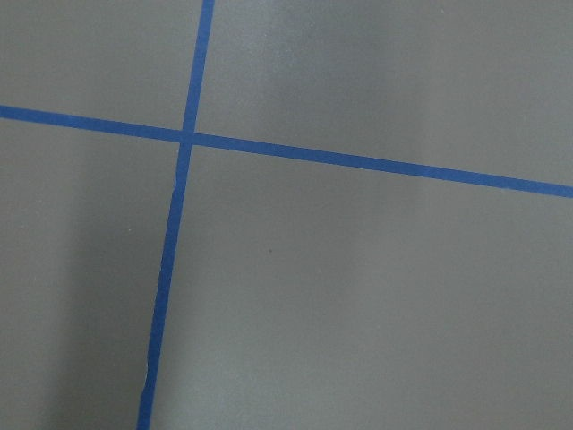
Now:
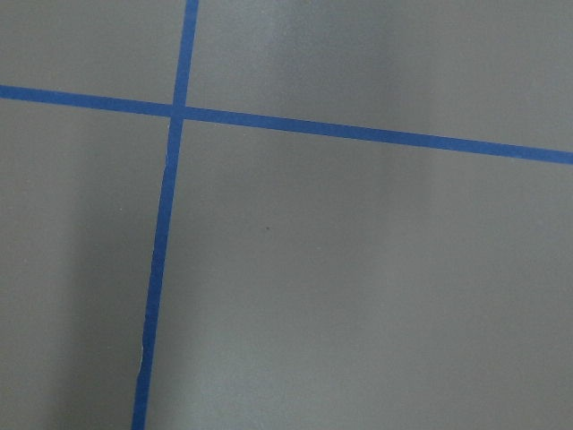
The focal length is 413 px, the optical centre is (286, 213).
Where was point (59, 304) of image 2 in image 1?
[68, 319]
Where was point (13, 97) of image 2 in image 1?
[28, 119]
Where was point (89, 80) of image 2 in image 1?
[102, 105]
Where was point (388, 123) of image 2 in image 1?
[385, 153]
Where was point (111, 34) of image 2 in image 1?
[125, 62]
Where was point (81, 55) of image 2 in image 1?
[95, 81]
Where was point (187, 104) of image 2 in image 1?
[196, 130]
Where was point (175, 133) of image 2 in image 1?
[183, 157]
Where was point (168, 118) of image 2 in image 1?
[178, 143]
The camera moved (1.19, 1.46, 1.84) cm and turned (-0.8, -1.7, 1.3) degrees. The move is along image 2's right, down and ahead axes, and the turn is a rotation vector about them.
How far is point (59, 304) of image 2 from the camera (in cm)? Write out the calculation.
In image 1: (68, 319)
Lens distortion: small
With the camera's turn undone = (68, 319) rotated by (0.8, 1.7, -1.3) degrees = (86, 316)
Shift in x = 86 - 59 = 27 px
Pixels from centre = 86 - 286 = -200 px
Depth = (focal length · move right - pixels from centre · move ahead) / shift = (413 · 1.19 - (-200) · 1.84) / 27 = (491.47 - (-368)) / 27 = 859.47 / 27 = 31.8 cm
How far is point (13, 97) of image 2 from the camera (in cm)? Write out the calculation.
In image 1: (28, 119)
Lens distortion: small
With the camera's turn undone = (28, 119) rotated by (0.8, 1.7, -1.3) degrees = (42, 120)
Shift in x = 42 - 13 = 29 px
Pixels from centre = 42 - 286 = -244 px
Depth = (focal length · move right - pixels from centre · move ahead) / shift = (413 · 1.19 - (-244) · 1.84) / 29 = (491.47 - (-448.96)) / 29 = 940.43 / 29 = 32.4 cm
